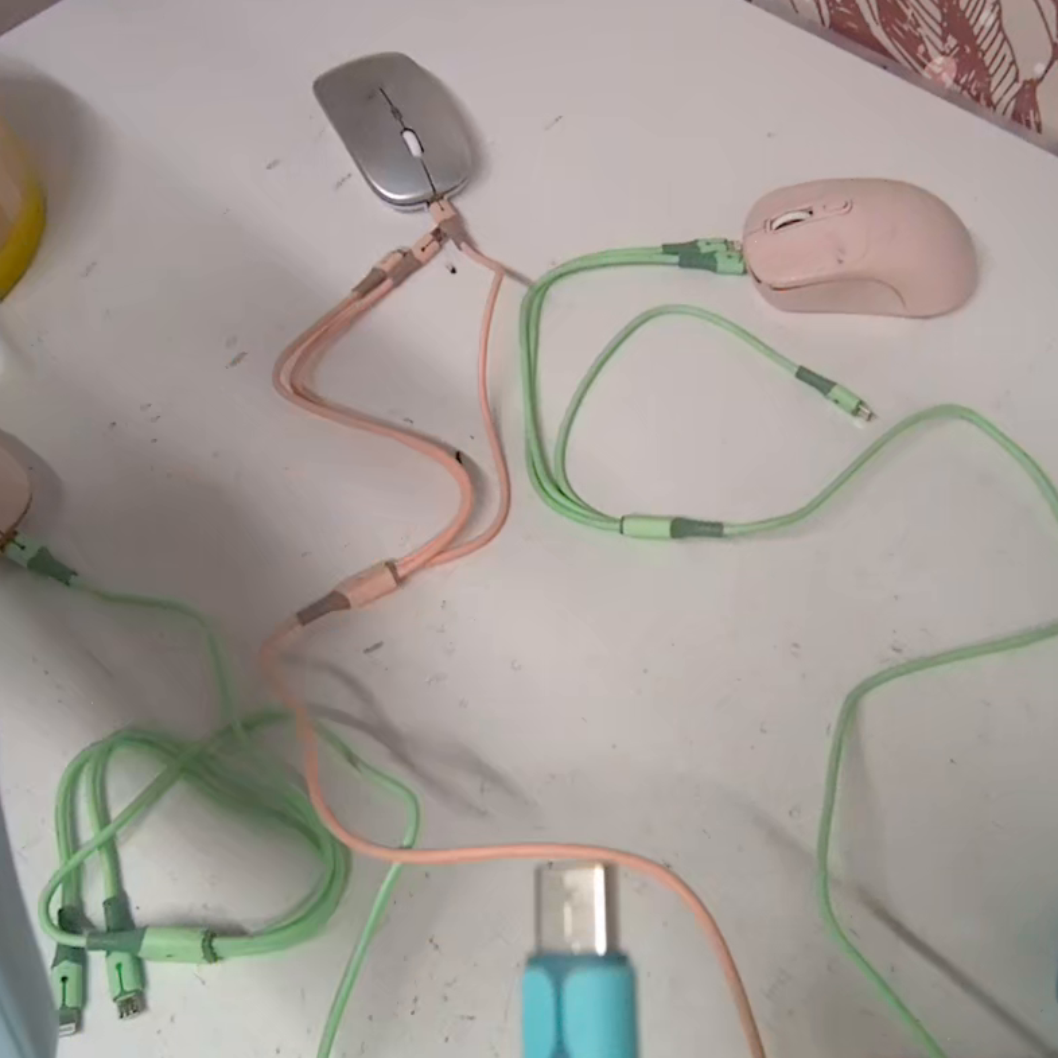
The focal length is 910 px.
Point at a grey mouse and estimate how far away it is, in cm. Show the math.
Position in the image: (385, 101)
Edges: (351, 155), (450, 97)
Span in the image = √((450 − 351)² + (155 − 97)²) = 115 px
Actual span ≈ 5.9 cm
Distance from the camera = focal length × actual span ÷ span in the image = 910 × 5.9 ÷ 115 = 46.7 cm
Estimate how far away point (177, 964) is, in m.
0.306
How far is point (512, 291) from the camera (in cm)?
43.6
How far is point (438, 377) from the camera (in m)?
0.413
